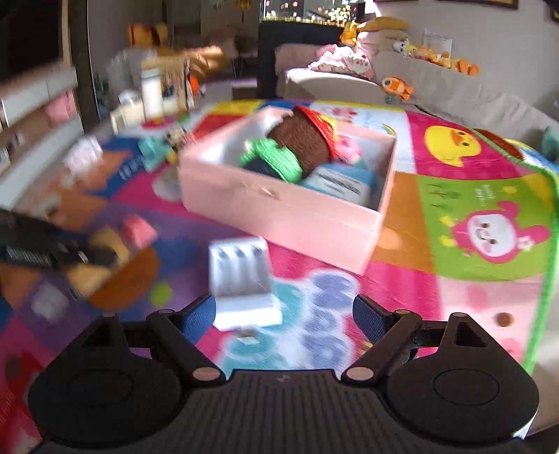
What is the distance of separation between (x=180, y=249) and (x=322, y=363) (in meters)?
0.16

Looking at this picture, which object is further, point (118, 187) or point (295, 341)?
point (118, 187)

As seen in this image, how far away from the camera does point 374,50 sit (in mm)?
1429

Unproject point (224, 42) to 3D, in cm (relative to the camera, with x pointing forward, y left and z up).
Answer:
(275.6, 79.7, 262.8)

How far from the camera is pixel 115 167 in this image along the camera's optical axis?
344 millimetres

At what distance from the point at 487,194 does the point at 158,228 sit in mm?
422

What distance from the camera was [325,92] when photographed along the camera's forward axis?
44.50 inches

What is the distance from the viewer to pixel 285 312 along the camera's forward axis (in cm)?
19.1

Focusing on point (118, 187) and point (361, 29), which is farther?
point (361, 29)

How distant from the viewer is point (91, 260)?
16.9 cm

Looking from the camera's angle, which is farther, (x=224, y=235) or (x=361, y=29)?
(x=361, y=29)

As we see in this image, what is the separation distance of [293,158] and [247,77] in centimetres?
381.2

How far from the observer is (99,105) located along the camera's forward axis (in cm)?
217.5

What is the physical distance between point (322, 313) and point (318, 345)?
2.7 cm

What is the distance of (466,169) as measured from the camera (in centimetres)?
33.4

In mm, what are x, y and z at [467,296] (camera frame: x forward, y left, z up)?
(199, -176, -58)

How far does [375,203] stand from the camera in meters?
0.23

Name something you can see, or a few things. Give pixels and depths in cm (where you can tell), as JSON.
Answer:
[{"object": "charger", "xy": [241, 276]}, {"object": "box", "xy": [280, 209], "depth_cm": 21.3}]
